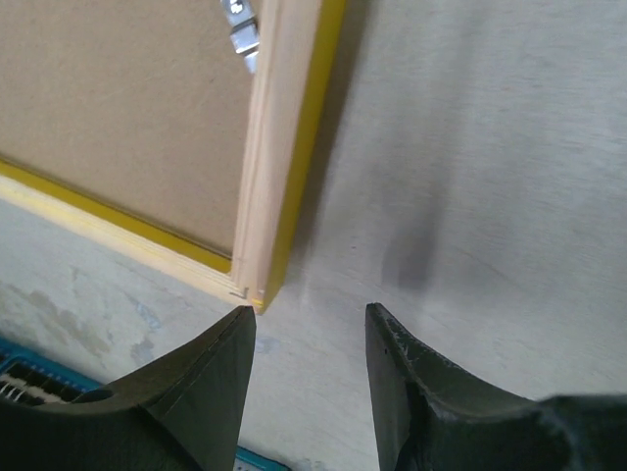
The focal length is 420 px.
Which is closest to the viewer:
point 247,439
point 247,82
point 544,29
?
point 544,29

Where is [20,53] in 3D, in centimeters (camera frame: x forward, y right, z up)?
(16.2, -11.0, 6.8)

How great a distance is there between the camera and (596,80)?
0.100 metres

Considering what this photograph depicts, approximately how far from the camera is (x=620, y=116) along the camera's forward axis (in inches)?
4.04

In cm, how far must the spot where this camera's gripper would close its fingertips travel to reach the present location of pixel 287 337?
5.5

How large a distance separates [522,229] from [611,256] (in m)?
0.027

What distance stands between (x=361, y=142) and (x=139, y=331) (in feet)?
0.588

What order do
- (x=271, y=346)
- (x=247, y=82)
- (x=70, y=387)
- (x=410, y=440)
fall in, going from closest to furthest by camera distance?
(x=410, y=440) → (x=247, y=82) → (x=271, y=346) → (x=70, y=387)

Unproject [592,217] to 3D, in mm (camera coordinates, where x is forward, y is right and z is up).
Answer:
(118, 81, 5)

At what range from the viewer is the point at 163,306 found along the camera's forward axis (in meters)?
0.221

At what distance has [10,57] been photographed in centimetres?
16.4

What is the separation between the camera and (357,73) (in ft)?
0.397

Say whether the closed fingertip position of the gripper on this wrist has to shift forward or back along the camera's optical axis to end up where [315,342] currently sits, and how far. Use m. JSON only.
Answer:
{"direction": "forward", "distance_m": 0.045}

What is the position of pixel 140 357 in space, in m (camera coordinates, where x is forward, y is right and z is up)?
(0.259, -0.105, -0.074)

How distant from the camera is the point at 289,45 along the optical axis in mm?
110

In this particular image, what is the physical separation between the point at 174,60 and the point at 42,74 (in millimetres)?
62

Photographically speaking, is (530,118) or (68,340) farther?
(68,340)

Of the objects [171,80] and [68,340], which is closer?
[171,80]

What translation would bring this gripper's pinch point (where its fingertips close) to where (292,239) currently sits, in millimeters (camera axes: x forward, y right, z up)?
(16, -7, 25)

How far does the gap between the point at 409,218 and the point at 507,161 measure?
36 millimetres

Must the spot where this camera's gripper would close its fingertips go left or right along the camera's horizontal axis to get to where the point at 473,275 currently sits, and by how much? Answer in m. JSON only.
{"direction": "right", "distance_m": 0.057}

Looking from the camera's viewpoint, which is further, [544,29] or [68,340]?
[68,340]

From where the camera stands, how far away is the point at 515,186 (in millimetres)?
122

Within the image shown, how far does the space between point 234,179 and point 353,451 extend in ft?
0.555

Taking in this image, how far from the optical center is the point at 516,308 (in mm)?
144

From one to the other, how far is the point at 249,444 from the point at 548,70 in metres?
0.265

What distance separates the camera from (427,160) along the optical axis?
0.127m
